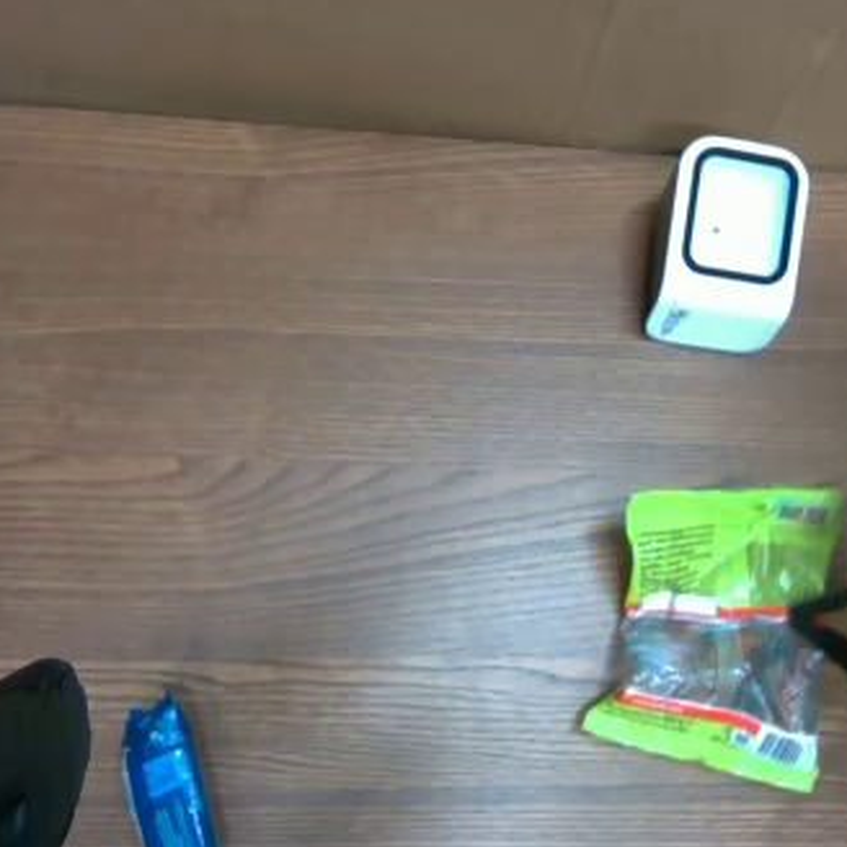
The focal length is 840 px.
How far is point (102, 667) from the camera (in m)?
0.481
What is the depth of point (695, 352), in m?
0.600
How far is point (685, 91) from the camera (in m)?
0.594
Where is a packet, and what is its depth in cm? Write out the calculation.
Pixel: (711, 706)
Edge pixels: (699, 761), (724, 491)
Apparent span = sqrt((724 - 699)^2 + (761 - 491)^2) = 271 px
Actual span: about 17.1 cm
Depth = focal length * actual span / apparent span = 840 * 17.1 / 271 = 53.0 cm
